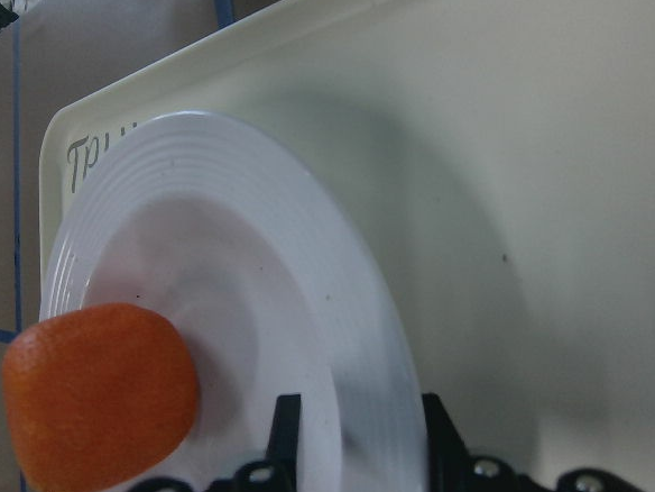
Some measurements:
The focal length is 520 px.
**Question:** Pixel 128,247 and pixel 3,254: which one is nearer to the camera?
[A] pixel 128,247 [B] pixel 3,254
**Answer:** [A]

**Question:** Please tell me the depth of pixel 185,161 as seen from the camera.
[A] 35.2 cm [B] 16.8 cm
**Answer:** [B]

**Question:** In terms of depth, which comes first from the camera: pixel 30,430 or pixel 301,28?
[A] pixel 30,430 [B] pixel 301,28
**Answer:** [A]

